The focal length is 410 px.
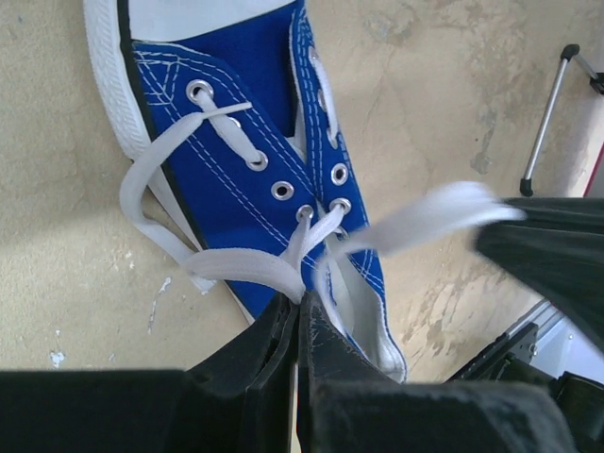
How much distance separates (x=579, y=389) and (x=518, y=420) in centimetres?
50.8

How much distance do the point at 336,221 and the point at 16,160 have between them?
0.413 ft

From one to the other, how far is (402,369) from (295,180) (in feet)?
0.435

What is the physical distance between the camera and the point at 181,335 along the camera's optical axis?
0.217 m

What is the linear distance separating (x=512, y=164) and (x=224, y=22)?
0.350 meters

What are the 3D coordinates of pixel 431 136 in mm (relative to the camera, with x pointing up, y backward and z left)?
(68, -303, -98)

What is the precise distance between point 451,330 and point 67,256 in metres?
0.365

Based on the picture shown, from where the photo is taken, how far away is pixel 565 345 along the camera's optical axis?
0.696 metres

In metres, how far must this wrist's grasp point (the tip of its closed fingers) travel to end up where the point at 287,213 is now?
0.049

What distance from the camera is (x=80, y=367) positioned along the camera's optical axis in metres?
0.189

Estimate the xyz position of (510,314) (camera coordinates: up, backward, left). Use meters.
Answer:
(-0.114, -0.509, -0.269)

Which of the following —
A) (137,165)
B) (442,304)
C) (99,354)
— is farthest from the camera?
(442,304)

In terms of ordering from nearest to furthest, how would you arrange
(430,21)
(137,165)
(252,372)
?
(252,372) < (137,165) < (430,21)

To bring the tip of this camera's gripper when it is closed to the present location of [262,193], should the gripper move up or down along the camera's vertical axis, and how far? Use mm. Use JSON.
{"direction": "up", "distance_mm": 40}

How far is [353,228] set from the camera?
195 millimetres

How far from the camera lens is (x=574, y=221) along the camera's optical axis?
0.088m

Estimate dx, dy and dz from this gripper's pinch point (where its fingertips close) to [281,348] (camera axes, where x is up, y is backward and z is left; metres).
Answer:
(-0.001, 0.058, 0.004)

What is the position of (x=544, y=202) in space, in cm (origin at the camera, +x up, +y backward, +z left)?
(0.6, -9.4, -5.8)

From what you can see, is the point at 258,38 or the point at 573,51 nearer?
the point at 258,38

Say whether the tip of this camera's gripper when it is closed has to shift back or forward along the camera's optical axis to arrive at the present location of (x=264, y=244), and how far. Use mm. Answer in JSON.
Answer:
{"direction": "forward", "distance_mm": 42}

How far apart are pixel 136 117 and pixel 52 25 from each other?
4.4cm

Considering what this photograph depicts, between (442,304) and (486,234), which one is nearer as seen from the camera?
(486,234)

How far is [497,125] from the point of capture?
1.174ft

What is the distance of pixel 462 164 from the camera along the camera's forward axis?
341 mm

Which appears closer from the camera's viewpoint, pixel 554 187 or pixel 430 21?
pixel 430 21

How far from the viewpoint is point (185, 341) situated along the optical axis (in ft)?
0.721

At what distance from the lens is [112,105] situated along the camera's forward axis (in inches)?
5.83
